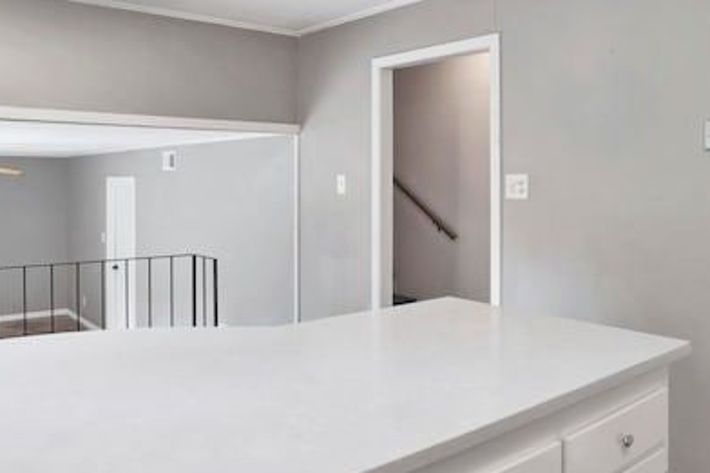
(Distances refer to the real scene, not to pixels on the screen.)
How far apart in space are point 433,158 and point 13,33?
10.0 feet

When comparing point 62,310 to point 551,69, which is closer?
point 551,69

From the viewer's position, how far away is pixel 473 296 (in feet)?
15.7

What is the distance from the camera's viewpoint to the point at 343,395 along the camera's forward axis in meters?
1.41

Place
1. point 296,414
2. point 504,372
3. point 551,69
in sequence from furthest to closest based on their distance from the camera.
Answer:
point 551,69, point 504,372, point 296,414

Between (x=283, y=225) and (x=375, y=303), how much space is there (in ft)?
3.37

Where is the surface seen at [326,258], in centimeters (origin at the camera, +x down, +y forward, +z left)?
(15, 456, 21)

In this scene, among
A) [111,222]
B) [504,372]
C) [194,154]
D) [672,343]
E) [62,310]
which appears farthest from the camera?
[62,310]

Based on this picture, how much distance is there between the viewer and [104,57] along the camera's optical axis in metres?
3.63

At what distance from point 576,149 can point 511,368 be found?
5.87ft

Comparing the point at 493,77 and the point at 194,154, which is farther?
the point at 194,154

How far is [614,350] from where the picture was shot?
6.15 ft

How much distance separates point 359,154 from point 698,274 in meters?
2.09

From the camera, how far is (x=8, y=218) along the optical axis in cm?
851

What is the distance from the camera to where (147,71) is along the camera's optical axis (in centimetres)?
383

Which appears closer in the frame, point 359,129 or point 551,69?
point 551,69

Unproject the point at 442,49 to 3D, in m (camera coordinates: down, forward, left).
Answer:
(-1.06, 3.66, -0.49)

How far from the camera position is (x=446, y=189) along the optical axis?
491 centimetres

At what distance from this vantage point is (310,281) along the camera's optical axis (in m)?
4.70

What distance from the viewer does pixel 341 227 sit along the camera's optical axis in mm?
4437

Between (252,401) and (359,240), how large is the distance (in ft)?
9.88

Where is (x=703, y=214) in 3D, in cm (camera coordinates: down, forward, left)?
(-10, 278, -138)

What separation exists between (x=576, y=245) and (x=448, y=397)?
1.97 m
